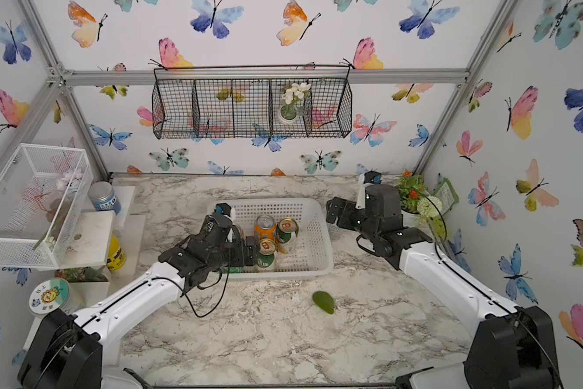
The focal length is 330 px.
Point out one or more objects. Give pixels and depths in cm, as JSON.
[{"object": "green picture frame", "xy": [446, 192], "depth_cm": 110.4}, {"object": "green leaf", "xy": [325, 302], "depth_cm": 91.1}]
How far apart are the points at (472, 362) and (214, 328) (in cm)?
58.8
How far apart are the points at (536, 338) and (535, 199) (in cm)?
48.2
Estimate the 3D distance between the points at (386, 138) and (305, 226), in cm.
42.9
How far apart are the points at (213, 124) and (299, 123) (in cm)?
30.1
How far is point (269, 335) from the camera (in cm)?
86.3
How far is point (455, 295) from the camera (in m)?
0.501
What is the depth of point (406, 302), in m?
0.923
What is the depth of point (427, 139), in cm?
114.9
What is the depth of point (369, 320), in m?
0.892
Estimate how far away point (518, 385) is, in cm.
42.6
